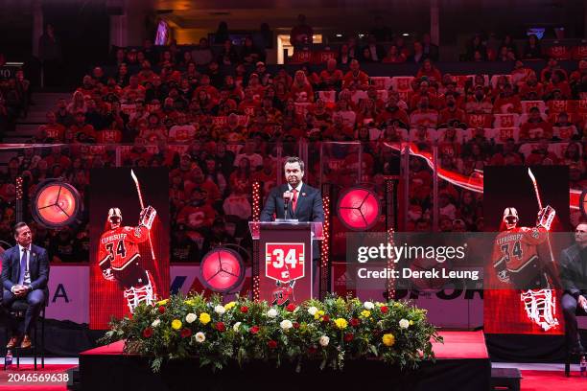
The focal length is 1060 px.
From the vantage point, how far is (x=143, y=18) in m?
23.3

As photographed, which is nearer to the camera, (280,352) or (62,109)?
(280,352)

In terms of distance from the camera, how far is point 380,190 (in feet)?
38.5

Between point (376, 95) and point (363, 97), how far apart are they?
554mm

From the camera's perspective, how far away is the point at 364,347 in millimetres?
7422

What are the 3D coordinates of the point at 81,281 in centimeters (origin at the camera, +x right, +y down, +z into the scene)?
(-251, 101, 1248)

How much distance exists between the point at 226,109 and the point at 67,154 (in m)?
4.67

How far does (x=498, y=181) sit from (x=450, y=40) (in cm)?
1514

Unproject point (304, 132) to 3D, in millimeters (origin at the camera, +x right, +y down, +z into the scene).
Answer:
(155, -881, 14828)

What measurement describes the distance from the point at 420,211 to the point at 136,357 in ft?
16.3

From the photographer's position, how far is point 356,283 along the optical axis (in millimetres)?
11938

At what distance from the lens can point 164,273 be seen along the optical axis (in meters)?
11.8

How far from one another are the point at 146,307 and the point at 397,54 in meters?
11.9

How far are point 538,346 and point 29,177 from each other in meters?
6.09

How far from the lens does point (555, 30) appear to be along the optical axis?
22.0 metres

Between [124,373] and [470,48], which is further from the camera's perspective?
[470,48]

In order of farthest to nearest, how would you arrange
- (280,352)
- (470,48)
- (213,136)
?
1. (470,48)
2. (213,136)
3. (280,352)

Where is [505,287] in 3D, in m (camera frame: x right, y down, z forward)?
(2.31, 0.99, 11.48)

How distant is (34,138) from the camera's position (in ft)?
56.8

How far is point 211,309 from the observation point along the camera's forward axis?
25.3 ft

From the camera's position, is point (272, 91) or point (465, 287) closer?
point (465, 287)

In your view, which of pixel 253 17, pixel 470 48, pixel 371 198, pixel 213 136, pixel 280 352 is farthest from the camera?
pixel 253 17

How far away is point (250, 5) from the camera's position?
24.0m
